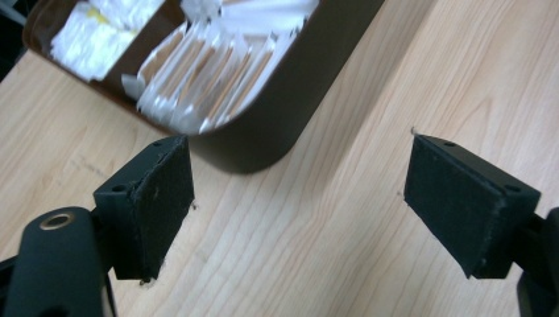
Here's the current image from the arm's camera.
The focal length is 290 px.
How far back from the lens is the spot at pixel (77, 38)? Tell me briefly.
The z-distance from the camera to the spot at pixel (77, 38) is 0.252 metres.

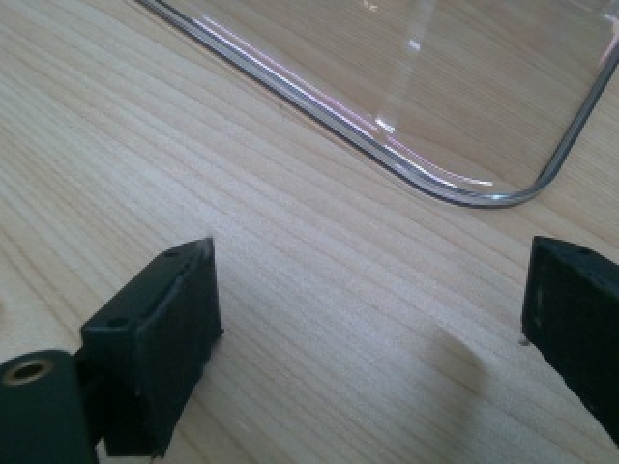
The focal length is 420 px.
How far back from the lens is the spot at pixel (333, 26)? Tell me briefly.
The z-distance from the camera to the spot at pixel (333, 26) is 0.184 metres.

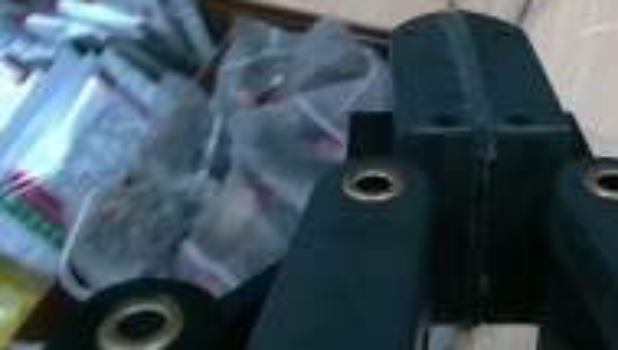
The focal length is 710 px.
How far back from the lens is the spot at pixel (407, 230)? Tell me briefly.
The z-distance from the camera to the spot at pixel (407, 230) is 0.071 metres.

